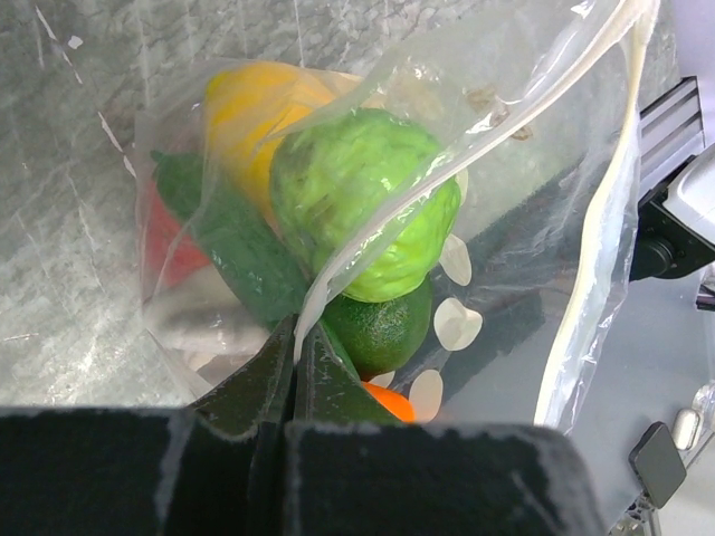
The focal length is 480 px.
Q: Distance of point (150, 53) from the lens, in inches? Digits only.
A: 11
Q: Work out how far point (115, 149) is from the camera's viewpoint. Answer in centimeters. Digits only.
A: 27
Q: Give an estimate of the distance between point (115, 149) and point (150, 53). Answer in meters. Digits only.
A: 0.06
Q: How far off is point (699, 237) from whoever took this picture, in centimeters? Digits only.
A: 37
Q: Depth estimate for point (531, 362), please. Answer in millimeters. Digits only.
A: 518
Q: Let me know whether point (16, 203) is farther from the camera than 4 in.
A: Yep.
